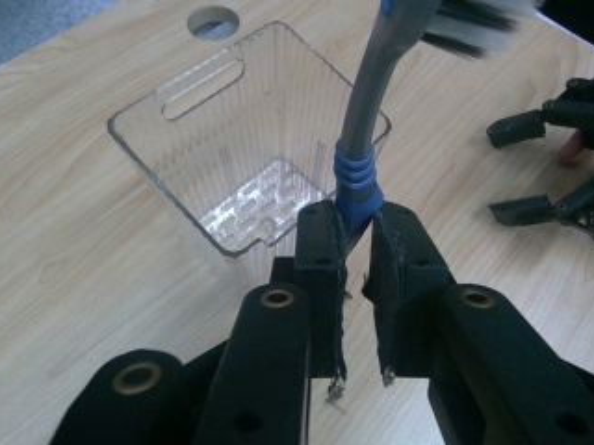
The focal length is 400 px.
Say the depth of the toothbrush located at (x=359, y=175).
a: 2.0 centimeters
b: 0.9 centimeters
c: 4.4 centimeters
d: 9.6 centimeters
d

Say the depth of point (x=180, y=164).
a: 52.2 centimeters
b: 24.3 centimeters
b

Say the depth of point (x=51, y=317).
a: 47.4 centimeters
b: 14.6 centimeters
c: 26.3 centimeters
c

Say the depth of point (x=147, y=203).
a: 30.1 centimeters
b: 16.4 centimeters
a

Say the depth of point (x=238, y=305).
a: 26.8 centimeters
b: 14.2 centimeters
c: 4.0 centimeters
d: 7.6 centimeters
a

